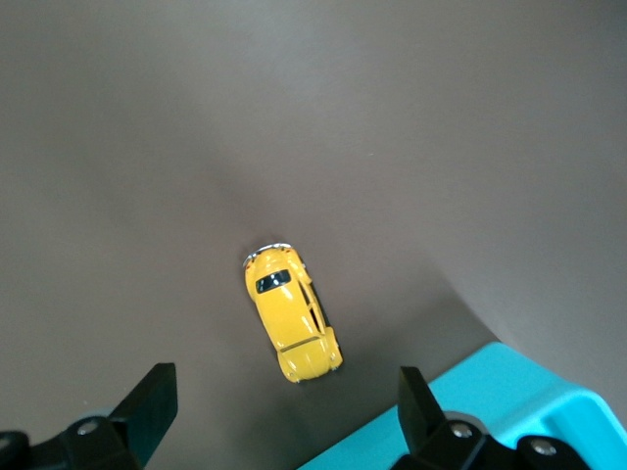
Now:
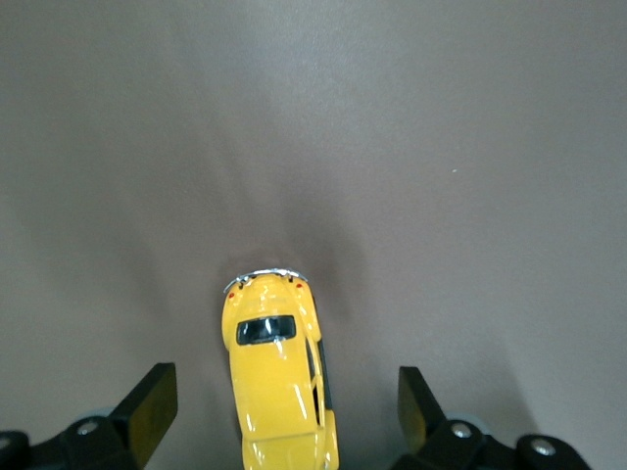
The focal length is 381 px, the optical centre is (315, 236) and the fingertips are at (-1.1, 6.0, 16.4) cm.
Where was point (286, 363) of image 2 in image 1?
[289, 299]
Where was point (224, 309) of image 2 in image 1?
[246, 277]
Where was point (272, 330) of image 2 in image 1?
[277, 280]
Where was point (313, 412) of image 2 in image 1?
[313, 324]
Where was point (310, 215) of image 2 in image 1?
[285, 205]
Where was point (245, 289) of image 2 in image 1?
[255, 261]
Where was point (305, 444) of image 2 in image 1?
[314, 345]
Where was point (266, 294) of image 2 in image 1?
[269, 260]
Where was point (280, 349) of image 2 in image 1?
[284, 290]
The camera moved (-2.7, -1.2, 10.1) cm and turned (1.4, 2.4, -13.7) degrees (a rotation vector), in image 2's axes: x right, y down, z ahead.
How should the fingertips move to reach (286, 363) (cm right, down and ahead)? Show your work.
Match in image 1: (289, 299)
Lens distortion: small
Without the rotation = (289, 299) rotated by (-1.4, -2.4, 13.7) degrees = (257, 299)
Shift in y = 299 − 363 = -64 px
Pixels from centre = 299 − 236 = 63 px
Depth = (focal length × move down − pixels from centre × move ahead) / shift = (381 × (-1.2) − 63 × 10.1) / (-64) = (-457.2 − 636.3) / (-64) = -1093.5 / (-64) = 17.1 cm
Right of the camera = (x − centre x) × depth / focal length = (286 − 315) × 17.1 / 381 = -1.3 cm
Down from the camera = (y − centre y) × depth / focal length = (363 − 236) × 17.1 / 381 = 5.7 cm
Offset = (right, down, depth) − fingertips = (-1.3, 5.7, 17.1) − (-1.1, 6.0, 16.4) = (-0.2, -0.3, 0.7) cm
If I closed now, would that point be between the fingertips? maybe
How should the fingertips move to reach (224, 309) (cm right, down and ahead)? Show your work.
Match in image 1: (246, 277)
Lens distortion: small
Without the rotation = (246, 277) rotated by (-1.4, -2.4, 13.7) degrees = (220, 267)
Shift in y = 267 − 309 = -42 px
Pixels from centre = 267 − 236 = 31 px
Depth = (focal length × move down − pixels from centre × move ahead) / shift = (381 × (-1.2) − 31 × 10.1) / (-42) = (-457.2 − 313.1) / (-42) = -770.3 / (-42) = 18.3 cm
Right of the camera = (x − centre x) × depth / focal length = (224 − 315) × 18.3 / 381 = -4.4 cm
Down from the camera = (y − centre y) × depth / focal length = (309 − 236) × 18.3 / 381 = 3.5 cm
Offset = (right, down, depth) − fingertips = (-4.4, 3.5, 18.3) − (-1.1, 6.0, 16.4) = (-3.3, -2.5, 1.9) cm
If I closed now, would that point be between the fingertips? no
